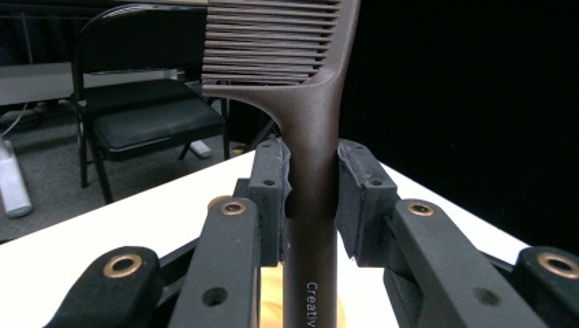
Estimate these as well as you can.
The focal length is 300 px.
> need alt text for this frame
A robot gripper holds a dark comb upright by its handle over a white table, with a black folding chair in the background.
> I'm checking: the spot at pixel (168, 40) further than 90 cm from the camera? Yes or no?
No.
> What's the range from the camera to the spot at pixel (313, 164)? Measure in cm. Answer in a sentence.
Seen from the camera, the spot at pixel (313, 164) lies at a depth of 10.1 cm.
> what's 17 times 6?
17 times 6 is 102.
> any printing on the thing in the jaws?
Yes, there's light lettering running down the handle that reads "Creativ" before the frame cuts it off.
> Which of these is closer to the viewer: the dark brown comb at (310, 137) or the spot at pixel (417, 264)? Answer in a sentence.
Of the two, the dark brown comb at (310, 137) and the spot at pixel (417, 264), the one nearest the camera is the spot at pixel (417, 264).
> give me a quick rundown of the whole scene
A black two-jaw gripper is holding a dark comb by the handle, teeth end up, above a white tabletop. Something yellowish-orange is partly hidden on the table behind the handle. A black folding chair stands on grey carpet at the left, and the right side of the background is black.
